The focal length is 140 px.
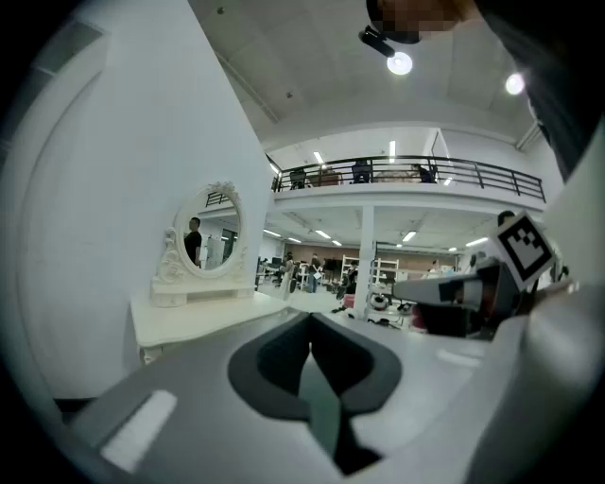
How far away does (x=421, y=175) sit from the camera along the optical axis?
250.8 centimetres

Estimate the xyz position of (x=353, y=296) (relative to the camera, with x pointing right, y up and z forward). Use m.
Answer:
(1.131, -1.275, 3.124)

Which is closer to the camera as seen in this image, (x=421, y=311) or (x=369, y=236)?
(x=421, y=311)

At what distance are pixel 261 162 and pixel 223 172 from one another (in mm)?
476

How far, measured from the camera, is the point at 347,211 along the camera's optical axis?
3262 millimetres

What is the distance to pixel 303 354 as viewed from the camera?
0.095m

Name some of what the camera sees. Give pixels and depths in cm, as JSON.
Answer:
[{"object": "table", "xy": [189, 319], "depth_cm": 51.6}]

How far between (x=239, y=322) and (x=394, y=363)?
0.789m

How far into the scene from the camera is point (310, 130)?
371.8 cm

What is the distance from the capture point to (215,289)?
2.672 ft

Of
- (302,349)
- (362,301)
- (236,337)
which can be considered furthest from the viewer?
(362,301)

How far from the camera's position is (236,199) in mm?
1023

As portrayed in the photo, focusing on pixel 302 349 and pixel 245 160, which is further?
pixel 245 160

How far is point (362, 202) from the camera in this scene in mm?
2721

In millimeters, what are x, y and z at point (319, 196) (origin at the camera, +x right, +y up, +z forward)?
(329, 1046, 3161)

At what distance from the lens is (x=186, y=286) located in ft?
2.278

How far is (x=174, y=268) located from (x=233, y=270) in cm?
44.1

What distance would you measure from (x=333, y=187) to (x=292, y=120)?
282.7cm
